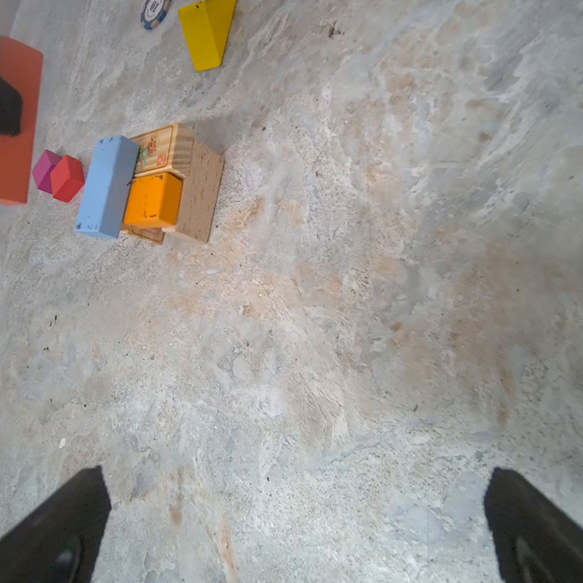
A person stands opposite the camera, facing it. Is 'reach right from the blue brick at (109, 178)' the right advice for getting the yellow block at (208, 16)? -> No
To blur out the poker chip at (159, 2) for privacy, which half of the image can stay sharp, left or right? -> Right
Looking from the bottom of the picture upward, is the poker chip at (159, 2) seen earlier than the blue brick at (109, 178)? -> No
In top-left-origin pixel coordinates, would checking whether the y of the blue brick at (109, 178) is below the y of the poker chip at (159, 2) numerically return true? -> No
